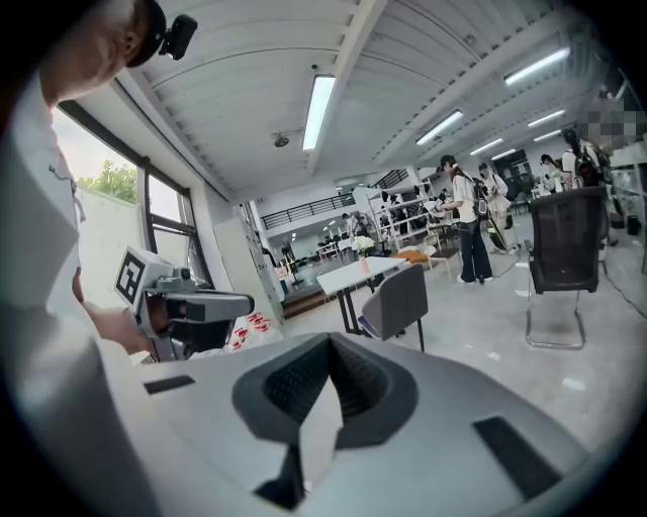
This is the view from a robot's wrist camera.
distance camera the chair @ <398, 299>
Reply in plain English. Answer: Estimated at 0.77m.
distance camera the surface at <295, 204>
Reply in plain English. Answer: Estimated at 4.32m.
distance camera the surface at <240, 234>
Reply in plain English. Answer: Estimated at 1.92m.
